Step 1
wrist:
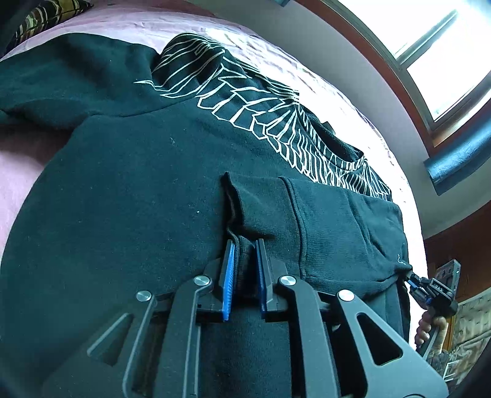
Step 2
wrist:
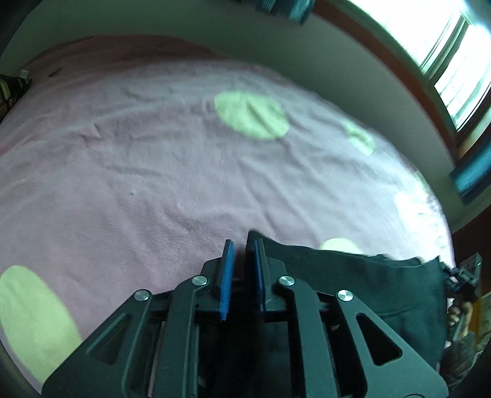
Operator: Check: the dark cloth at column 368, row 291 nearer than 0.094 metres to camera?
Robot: No
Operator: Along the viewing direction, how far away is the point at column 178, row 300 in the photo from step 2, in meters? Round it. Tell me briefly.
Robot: Roughly 0.06 metres from the viewpoint.
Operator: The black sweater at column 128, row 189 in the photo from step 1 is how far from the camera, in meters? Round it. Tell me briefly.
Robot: Roughly 0.10 metres from the viewpoint.
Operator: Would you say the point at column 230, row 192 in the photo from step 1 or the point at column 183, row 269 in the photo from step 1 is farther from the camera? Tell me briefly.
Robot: the point at column 230, row 192 in the photo from step 1
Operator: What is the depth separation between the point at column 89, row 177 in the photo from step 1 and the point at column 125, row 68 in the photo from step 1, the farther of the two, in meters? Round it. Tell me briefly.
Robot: It's 0.04 metres farther away.
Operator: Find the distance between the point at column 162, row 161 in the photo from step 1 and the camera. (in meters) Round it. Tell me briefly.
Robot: I'd say 0.12 metres.
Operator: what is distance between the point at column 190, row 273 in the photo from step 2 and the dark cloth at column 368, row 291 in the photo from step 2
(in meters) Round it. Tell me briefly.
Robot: Straight line: 0.18 metres.
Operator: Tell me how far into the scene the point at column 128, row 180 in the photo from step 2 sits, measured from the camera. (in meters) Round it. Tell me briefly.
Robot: About 0.13 metres.
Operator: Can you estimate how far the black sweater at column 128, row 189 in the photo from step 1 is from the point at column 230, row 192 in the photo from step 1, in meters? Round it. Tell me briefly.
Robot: That's roughly 0.07 metres.
